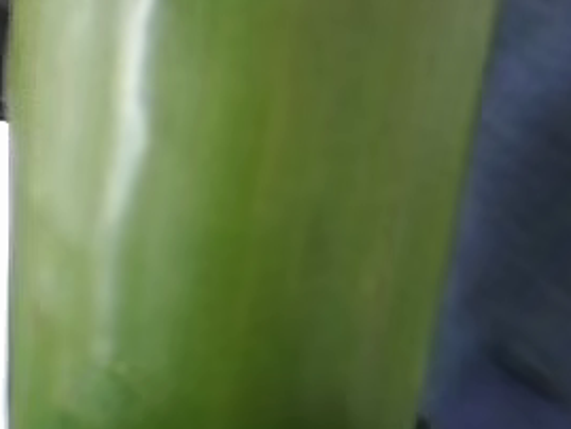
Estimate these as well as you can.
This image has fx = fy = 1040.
Give the 3D distance separating the spot at pixel (209, 270) and the spot at pixel (400, 134). Reply in plain English.

~2.0 centimetres

What's the depth of the spot at pixel (444, 45) in this frame? Reply in plain English.

8.9 centimetres.

Checking: how far is the spot at pixel (209, 270) from my camera right now? Reply in plain English.

8.7 centimetres, roughly.

Where along the depth axis is the spot at pixel (400, 134), counting from the camera? Reply in plain English.

It's about 8.9 centimetres away.

How far apart are the spot at pixel (444, 45) and the spot at pixel (347, 109) in real space, point to point? Reply in plain English.

Roughly 1.1 centimetres.

What distance is the spot at pixel (347, 109) from the camera at? Reply in plain English.

8.5 centimetres or so.

Tell me if the spot at pixel (192, 168) is beyond 4 centimetres from the camera. Answer yes or no.

Yes.

